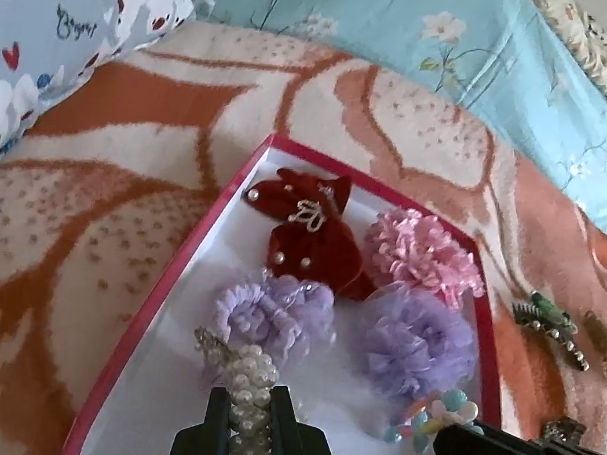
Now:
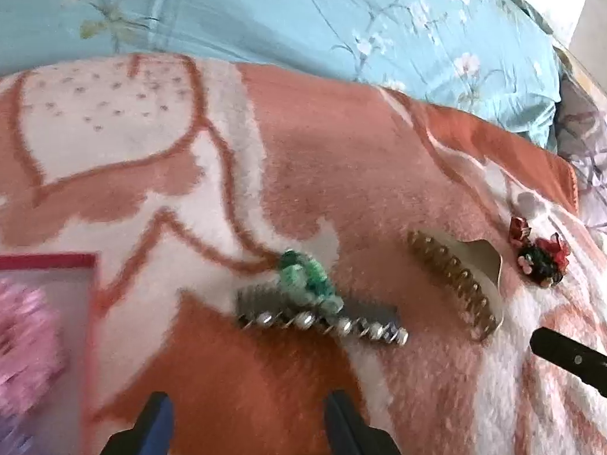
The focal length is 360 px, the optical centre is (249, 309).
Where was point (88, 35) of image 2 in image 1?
[425, 67]
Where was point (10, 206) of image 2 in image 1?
[380, 165]
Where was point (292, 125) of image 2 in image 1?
[530, 209]
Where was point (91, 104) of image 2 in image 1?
[425, 124]
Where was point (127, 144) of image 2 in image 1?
[448, 169]
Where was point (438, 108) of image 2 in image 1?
[600, 233]
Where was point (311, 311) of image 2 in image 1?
[559, 329]
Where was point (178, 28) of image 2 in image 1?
[481, 99]
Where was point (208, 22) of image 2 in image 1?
[500, 107]
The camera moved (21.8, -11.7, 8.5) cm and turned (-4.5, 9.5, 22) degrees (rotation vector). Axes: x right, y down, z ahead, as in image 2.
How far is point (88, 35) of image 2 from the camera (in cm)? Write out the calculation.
Same point in image 1: (425, 67)
Lens distortion: too large to triangulate
Depth ≈ 28.6 cm
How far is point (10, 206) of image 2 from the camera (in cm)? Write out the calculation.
Same point in image 1: (380, 165)
Lens distortion: too large to triangulate
Depth ≈ 25.1 cm
